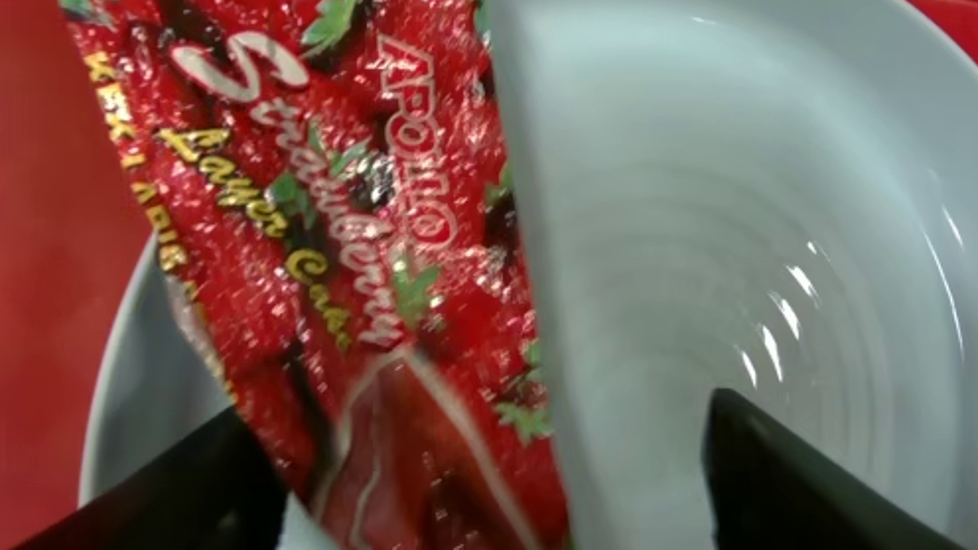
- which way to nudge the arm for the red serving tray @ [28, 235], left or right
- Left
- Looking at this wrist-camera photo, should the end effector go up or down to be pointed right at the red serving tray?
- Up
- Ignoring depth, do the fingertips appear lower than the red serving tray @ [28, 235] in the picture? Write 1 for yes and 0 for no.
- 1
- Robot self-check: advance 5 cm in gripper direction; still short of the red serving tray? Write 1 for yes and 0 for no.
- 0
